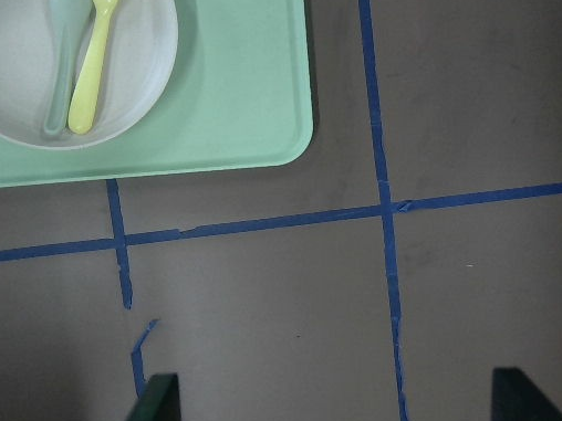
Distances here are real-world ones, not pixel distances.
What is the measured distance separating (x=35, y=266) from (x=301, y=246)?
0.799ft

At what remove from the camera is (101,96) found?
1.489ft

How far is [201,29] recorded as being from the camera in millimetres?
450

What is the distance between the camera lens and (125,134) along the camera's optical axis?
0.461 metres

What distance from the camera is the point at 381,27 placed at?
0.451 meters

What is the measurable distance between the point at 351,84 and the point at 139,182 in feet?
0.690

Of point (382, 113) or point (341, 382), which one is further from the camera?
point (341, 382)

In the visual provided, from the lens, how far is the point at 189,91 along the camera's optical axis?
45.6 cm

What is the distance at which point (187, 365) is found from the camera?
489 millimetres

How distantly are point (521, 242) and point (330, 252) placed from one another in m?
0.180

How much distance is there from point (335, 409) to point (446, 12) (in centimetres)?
38.2

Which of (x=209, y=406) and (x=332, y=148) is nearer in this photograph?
(x=332, y=148)

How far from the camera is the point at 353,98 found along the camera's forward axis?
45.9 cm

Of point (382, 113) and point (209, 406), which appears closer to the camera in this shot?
point (382, 113)

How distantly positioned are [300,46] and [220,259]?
0.671ft

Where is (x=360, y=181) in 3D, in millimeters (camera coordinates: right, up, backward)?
(72, 26, -468)

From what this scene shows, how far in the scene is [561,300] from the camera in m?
0.484

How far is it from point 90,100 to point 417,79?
0.287 metres

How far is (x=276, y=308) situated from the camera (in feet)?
1.584

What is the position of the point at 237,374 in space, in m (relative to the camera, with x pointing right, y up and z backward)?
(-0.041, -0.155, -0.491)

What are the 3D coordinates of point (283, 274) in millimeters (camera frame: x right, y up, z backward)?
(3, -60, -479)
